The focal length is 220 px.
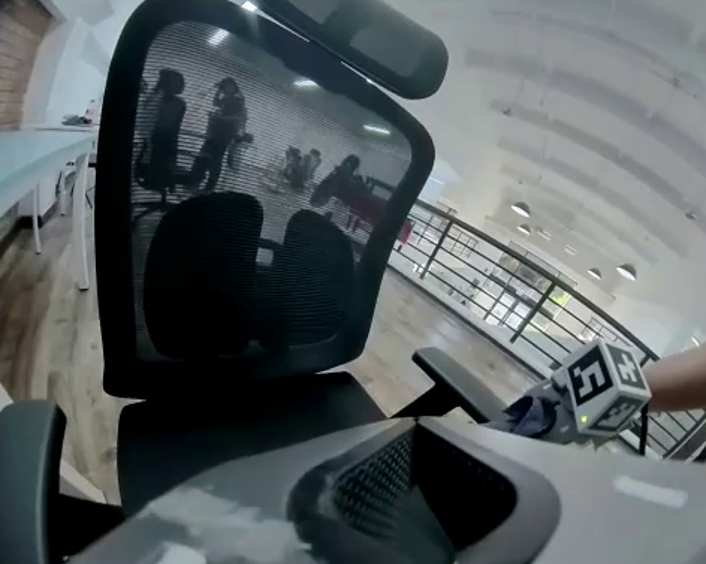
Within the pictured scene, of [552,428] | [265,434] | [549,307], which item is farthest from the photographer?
[549,307]

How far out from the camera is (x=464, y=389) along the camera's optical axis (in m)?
0.323

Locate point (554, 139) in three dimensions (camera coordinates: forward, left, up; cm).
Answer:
(273.6, -343.5, 279.3)

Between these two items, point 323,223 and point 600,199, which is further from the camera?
point 600,199

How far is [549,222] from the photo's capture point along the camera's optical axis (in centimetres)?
372.8

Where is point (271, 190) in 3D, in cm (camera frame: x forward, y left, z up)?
(30.5, 11.4, 12.4)

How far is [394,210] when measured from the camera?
1.405ft

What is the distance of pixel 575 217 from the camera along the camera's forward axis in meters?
3.278

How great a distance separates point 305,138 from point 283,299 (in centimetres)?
24.2

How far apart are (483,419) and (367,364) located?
1.036 m

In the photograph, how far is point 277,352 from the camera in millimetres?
395

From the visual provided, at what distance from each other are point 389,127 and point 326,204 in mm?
189

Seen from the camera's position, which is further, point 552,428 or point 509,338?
point 509,338

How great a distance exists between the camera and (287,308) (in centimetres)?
37.4

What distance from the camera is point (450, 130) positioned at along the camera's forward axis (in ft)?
11.730

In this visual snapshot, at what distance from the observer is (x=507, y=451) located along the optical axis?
5.3 centimetres

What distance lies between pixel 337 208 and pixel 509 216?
562.7 cm

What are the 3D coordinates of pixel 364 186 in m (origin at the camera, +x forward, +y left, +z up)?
(0.382, -0.015, 0.166)

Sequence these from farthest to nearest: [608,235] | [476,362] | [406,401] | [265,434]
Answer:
[608,235]
[476,362]
[406,401]
[265,434]

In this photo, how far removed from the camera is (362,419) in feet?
1.334

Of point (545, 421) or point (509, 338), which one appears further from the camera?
point (509, 338)

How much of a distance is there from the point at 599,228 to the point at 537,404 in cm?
561.0

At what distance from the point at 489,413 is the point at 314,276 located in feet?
1.219
